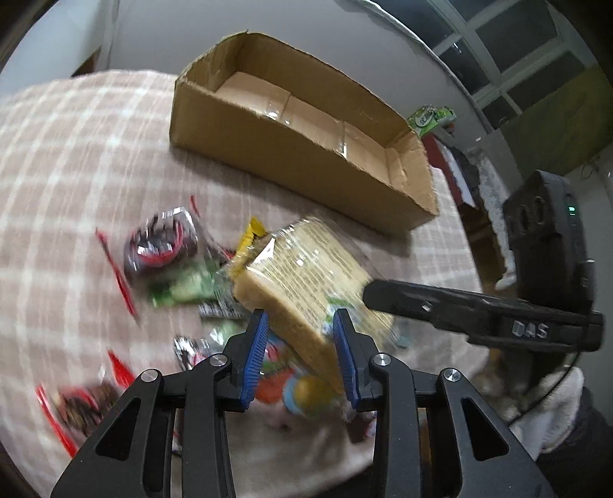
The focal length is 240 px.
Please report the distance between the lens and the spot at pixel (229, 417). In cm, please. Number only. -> 11.7
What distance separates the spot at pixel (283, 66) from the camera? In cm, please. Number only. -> 21.5
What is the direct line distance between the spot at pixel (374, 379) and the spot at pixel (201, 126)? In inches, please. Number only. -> 6.9
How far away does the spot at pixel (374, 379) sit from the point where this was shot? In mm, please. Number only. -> 73
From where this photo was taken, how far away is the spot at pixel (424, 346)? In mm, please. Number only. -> 223
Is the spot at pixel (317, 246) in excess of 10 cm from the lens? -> yes
